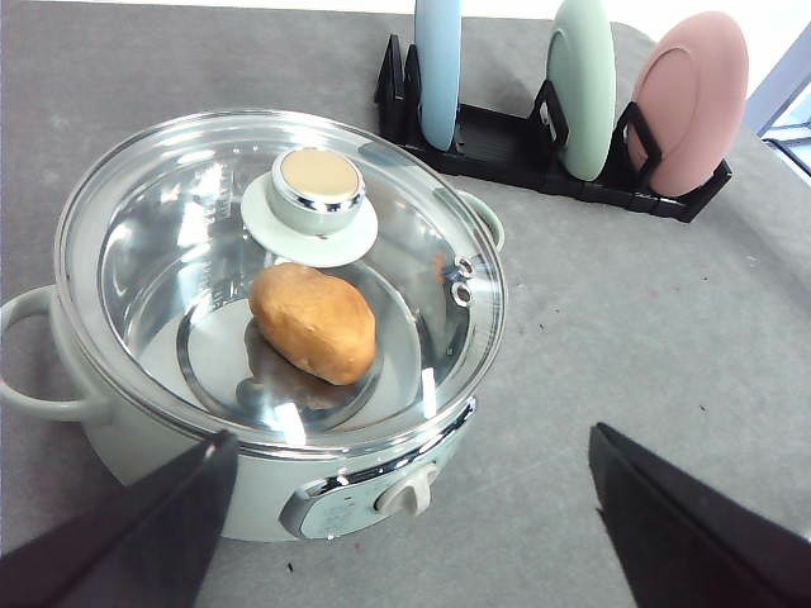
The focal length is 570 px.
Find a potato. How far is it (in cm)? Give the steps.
Pixel: (313, 317)
Opposite edges: (251, 291), (374, 349)
Apparent span = √((374 − 251)² + (349 − 291)²) = 136 px
Real span ≈ 8.4 cm
Depth = focal length × real span / apparent span = 570 × 8.4 / 136 = 35.2 cm
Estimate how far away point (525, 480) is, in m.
0.44
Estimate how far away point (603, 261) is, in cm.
63.5
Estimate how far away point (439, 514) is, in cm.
40.2
